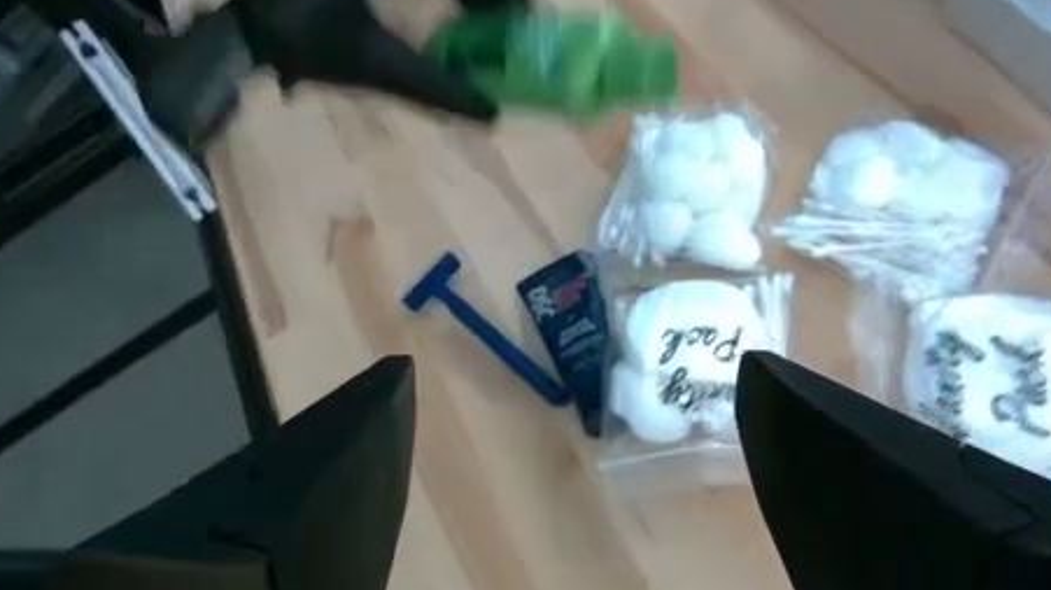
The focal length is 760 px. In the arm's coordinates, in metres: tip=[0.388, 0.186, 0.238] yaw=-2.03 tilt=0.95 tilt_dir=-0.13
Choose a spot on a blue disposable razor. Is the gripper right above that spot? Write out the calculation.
Blue disposable razor: pixel (485, 332)
Going straight down, the gripper lands at: (798, 587)
Offset right in the image ~ -0.134 m
Offset up in the image ~ 0.129 m
Image right, in the arm's axes = (cos(yaw), sin(yaw)) = (cos(-2.03), sin(-2.03)) = (-0.443, -0.896)
Image up, in the arm's axes = (-sin(yaw), cos(yaw)) = (0.896, -0.443)
Move = offset right * image right + offset up * image up = -0.134 * (-0.443, -0.896) + 0.129 * (0.896, -0.443) = (0.175, 0.063) m
Target = tip + move = (0.388, 0.186) + (0.175, 0.063) = (0.563, 0.249) m
Length of the move = sqrt(0.175**2 + 0.063**2) = 0.186 m
Lined up (within 0.02 m)? 0.186 >= 0.02, so no
